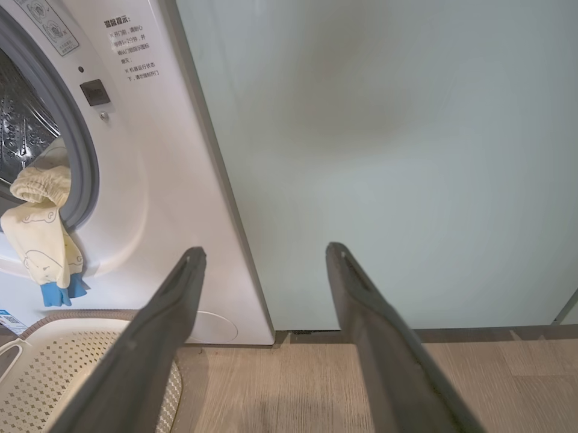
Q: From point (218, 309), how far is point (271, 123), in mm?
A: ~322mm.
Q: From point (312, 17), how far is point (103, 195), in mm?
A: ~308mm.
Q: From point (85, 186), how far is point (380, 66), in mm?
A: ~346mm.
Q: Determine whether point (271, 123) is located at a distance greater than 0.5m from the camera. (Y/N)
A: N.
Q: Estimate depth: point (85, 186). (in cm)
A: ~33.9cm.
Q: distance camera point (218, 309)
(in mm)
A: ~463mm.
